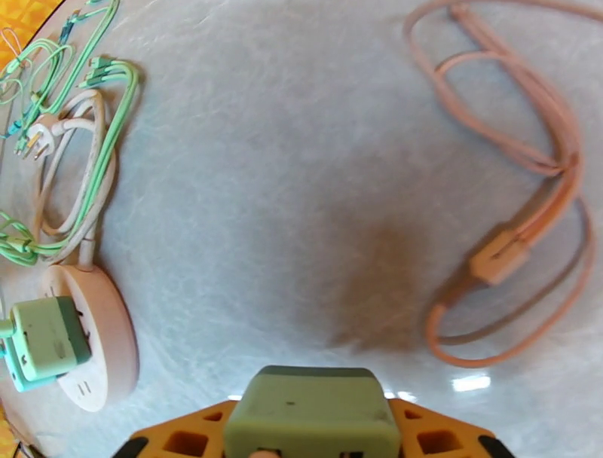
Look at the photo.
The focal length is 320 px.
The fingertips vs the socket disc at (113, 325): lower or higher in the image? The fingertips are lower in the image.
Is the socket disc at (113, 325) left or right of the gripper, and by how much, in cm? From here, 12cm left.
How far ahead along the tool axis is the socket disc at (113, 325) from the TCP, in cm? Still 6cm.
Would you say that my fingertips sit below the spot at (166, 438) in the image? No.
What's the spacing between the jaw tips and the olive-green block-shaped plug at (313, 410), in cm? Estimated at 3cm.
